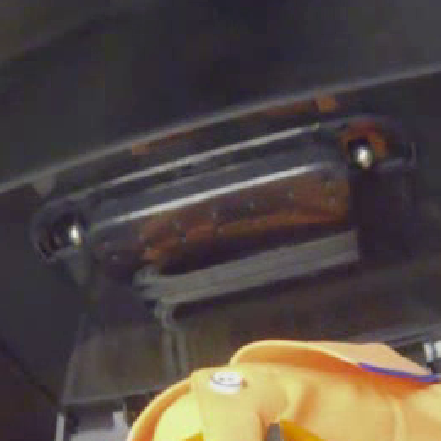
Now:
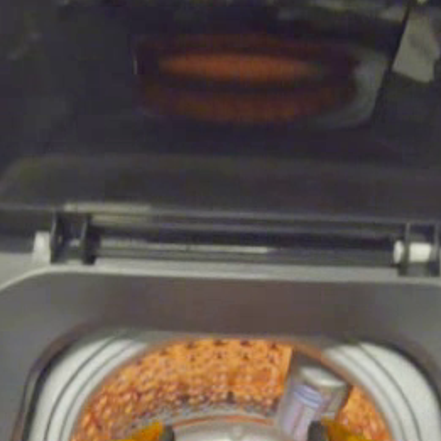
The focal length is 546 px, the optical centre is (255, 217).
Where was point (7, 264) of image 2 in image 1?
[98, 440]
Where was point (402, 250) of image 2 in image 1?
[432, 350]
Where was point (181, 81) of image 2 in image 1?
[183, 285]
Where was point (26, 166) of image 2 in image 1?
[80, 353]
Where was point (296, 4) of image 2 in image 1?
[247, 209]
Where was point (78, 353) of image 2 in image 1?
out of view
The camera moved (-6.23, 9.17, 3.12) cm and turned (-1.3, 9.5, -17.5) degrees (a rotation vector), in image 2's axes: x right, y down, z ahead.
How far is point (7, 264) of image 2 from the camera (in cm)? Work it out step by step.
In image 1: (98, 440)
Lens distortion: too large to triangulate
Estimated depth ≈ 31.4 cm
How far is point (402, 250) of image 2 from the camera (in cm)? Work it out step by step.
In image 1: (432, 350)
Lens distortion: too large to triangulate
Estimated depth ≈ 32.8 cm
